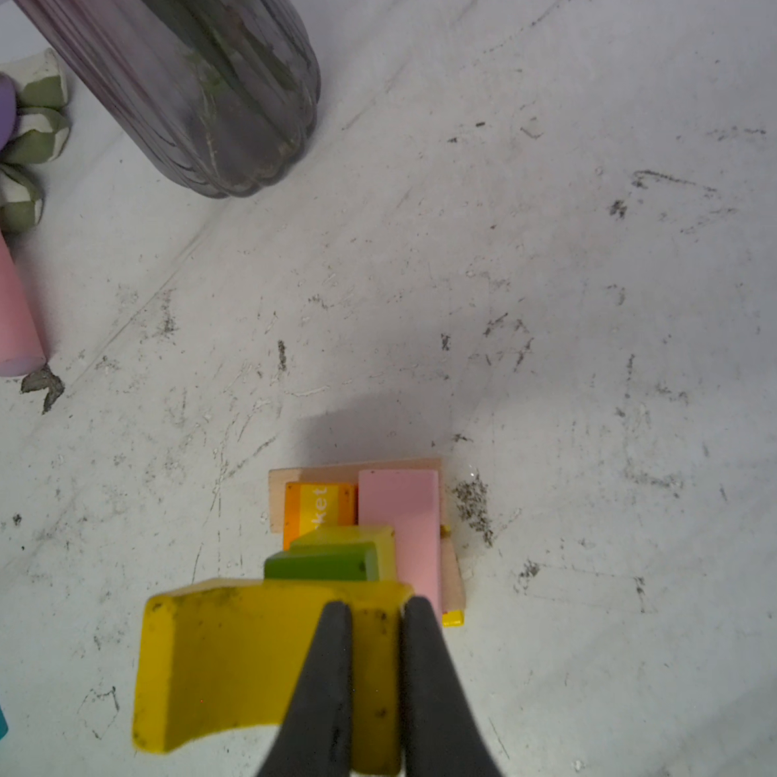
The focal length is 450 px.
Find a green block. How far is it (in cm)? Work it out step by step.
Position in the image: (321, 563)
Edge pixels: (265, 562), (377, 562)
Size in pixels = 377 - 265 = 112 px
True size ≈ 3.2 cm
Distance = focal length × true size / size in pixels = 450 × 3.2 / 112 = 12.9 cm
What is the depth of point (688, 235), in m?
0.195
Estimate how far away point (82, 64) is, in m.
0.180
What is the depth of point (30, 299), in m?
0.278
